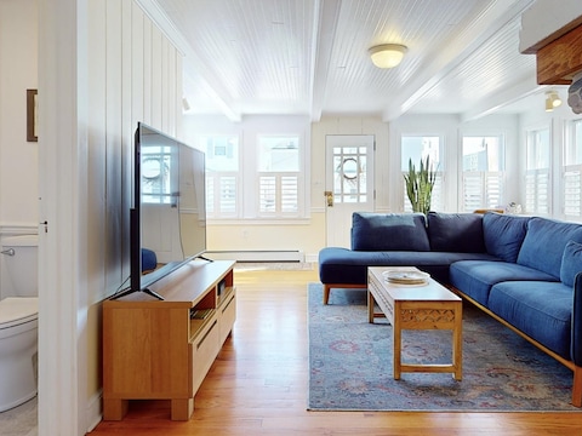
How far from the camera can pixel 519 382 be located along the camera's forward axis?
2220 millimetres

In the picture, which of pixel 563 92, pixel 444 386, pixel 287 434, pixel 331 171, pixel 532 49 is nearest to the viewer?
pixel 532 49

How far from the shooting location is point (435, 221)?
4398 millimetres

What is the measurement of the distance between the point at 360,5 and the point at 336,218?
3939 mm

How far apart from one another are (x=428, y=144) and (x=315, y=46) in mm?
3845

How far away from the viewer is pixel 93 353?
182 centimetres

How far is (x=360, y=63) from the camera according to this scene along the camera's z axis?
386 centimetres

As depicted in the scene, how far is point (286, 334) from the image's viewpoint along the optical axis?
299cm

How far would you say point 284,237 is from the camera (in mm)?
6222

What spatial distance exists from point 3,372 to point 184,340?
94 cm

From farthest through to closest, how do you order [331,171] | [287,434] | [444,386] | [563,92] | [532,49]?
[331,171] > [563,92] > [444,386] > [287,434] > [532,49]

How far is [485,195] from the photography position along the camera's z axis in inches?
247

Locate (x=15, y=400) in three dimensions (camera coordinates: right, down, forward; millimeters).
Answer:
(-1376, 910, 1946)

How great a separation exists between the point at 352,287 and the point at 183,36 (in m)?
2.59

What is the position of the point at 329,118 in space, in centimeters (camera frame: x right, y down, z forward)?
(61, -160, 634)

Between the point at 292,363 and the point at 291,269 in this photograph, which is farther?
the point at 291,269

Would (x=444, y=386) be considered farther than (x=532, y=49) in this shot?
Yes

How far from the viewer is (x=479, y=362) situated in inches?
97.6

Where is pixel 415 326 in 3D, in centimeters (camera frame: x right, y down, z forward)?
(70, 61, 224)

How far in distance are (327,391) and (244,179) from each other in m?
4.46

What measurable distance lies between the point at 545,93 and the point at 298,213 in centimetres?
357

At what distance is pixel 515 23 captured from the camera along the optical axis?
2.82 m

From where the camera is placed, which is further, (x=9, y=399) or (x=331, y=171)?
(x=331, y=171)
